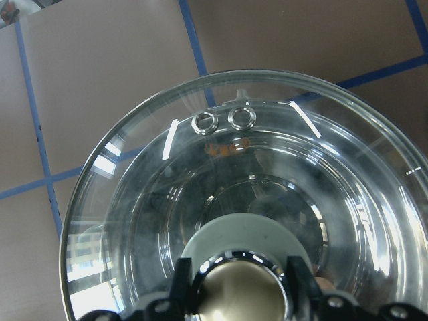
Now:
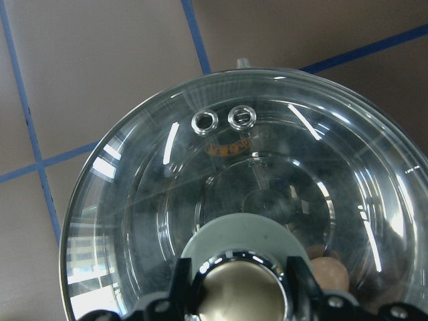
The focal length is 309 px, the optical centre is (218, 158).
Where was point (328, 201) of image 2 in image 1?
[320, 224]
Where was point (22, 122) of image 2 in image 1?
[33, 139]
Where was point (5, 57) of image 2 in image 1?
[19, 77]
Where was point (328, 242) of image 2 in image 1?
[320, 263]
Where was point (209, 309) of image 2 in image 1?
moved
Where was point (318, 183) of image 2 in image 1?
[311, 206]
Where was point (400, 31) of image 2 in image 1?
[391, 63]
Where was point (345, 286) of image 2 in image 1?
hidden
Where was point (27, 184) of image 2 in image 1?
[35, 198]
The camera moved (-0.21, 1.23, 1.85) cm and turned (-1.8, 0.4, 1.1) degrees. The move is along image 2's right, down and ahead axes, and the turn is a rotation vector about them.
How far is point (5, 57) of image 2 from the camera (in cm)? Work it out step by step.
Match in image 1: (19, 77)
Lens distortion: small
Without the rotation = (19, 77) rotated by (1.8, -0.4, -1.1) degrees = (13, 70)
Parallax in y = 70 - 57 = 13 px
Pixels from centre = 70 - 158 = -88 px
Depth = (focal length * move down - pixels from centre * move ahead) / parallax = (309 * 1.23 - (-88) * 1.85) / 13 = (380.07 - (-162.8)) / 13 = 542.87 / 13 = 41.8 cm
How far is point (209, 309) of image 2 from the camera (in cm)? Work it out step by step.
Match in image 1: it moved, so can't triangulate
Estimated depth: about 13.8 cm
